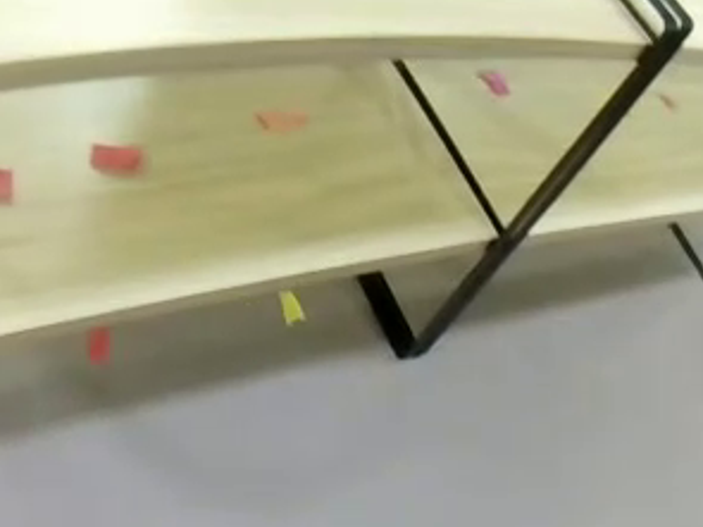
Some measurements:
From where the picture was taken, the spot at pixel (x=327, y=494) is about 60 centimeters away.
distance from the spot at pixel (x=585, y=420) to the spot at pixel (x=315, y=349) is roughly 25 centimeters
The spot at pixel (x=315, y=349) sits 66 centimeters from the camera.
Between the spot at pixel (x=434, y=242) and the spot at pixel (x=141, y=110), the distance is 20 centimeters.
Comparing the spot at pixel (x=575, y=480) with the spot at pixel (x=141, y=110), the object at greater depth is the spot at pixel (x=575, y=480).
The estimated depth of the spot at pixel (x=649, y=184) from the camera is 68 centimeters.
In camera coordinates, the spot at pixel (x=585, y=420) has a depth of 73 centimeters.
The camera sees the spot at pixel (x=434, y=242) at a depth of 55 centimeters.
